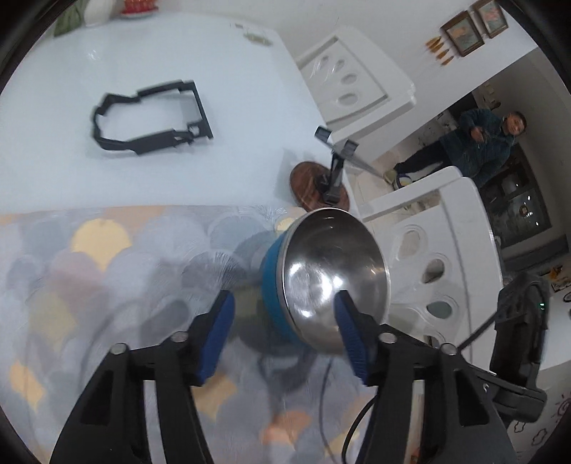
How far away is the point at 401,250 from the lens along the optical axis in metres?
0.329

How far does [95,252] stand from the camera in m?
0.130

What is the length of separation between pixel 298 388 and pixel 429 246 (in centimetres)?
28.0

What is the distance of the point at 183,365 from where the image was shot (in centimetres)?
6.3

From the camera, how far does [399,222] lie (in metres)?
0.333

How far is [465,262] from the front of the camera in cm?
24.3

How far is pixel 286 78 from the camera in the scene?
365 millimetres

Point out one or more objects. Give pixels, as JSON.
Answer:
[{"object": "mat", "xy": [89, 285]}]

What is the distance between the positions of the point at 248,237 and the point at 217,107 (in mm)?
196

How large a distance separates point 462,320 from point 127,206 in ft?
1.486

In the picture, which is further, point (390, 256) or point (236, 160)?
point (390, 256)

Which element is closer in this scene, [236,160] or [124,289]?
[124,289]

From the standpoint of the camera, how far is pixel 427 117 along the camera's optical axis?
0.989 m

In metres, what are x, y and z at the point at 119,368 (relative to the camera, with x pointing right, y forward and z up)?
(-0.059, 0.051, -0.047)

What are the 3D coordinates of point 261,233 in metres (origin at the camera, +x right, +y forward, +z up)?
(-0.021, 0.210, 0.005)

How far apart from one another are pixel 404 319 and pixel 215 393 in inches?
12.11

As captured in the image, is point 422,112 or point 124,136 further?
point 422,112

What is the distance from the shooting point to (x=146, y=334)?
0.441ft
